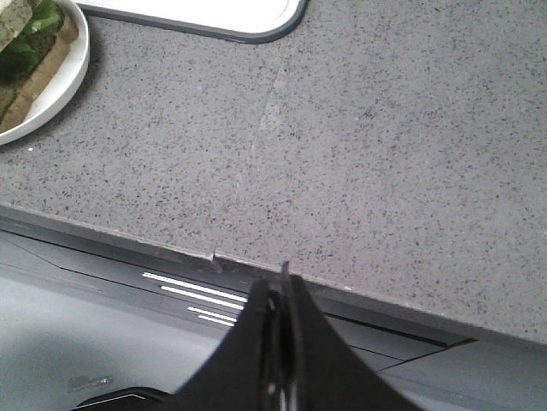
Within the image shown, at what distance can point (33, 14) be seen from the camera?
0.351 metres

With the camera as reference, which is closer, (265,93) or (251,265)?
(251,265)

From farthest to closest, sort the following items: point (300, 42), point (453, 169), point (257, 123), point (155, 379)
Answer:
point (155, 379) → point (300, 42) → point (257, 123) → point (453, 169)

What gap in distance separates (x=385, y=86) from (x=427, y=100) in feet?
0.116

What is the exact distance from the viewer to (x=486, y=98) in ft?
1.119

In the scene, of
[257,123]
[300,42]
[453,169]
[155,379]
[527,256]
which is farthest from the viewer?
[155,379]

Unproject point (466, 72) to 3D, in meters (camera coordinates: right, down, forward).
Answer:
(0.163, -0.102, 0.353)

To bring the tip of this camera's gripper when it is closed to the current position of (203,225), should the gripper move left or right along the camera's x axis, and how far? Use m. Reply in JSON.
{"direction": "left", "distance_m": 0.052}

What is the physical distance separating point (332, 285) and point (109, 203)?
177mm

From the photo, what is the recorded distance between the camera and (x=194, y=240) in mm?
305

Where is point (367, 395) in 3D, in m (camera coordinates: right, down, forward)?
(0.014, 0.030, 0.063)

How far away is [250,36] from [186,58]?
0.061 meters

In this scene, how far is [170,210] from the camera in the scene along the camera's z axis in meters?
0.316

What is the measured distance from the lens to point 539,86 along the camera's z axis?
1.126 ft

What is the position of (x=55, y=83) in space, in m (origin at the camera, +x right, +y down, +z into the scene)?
(-0.188, -0.097, 0.370)

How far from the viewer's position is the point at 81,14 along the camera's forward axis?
379mm

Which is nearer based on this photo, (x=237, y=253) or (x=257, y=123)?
(x=237, y=253)

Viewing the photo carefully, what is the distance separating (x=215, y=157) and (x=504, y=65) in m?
0.252

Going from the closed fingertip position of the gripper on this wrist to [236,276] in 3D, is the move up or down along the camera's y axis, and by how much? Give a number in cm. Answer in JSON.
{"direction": "down", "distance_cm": 3.3}

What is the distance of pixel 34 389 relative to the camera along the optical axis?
1085 millimetres

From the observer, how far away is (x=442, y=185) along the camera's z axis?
1.020 ft

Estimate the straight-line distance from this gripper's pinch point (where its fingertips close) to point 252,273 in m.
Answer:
0.193

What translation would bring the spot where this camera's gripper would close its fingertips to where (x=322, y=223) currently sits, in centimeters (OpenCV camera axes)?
(3.5, -1.2, 18.8)

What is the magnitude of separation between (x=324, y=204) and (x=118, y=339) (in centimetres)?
99.7

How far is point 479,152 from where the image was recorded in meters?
0.320

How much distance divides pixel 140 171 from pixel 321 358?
28.4cm

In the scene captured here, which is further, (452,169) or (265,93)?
(265,93)
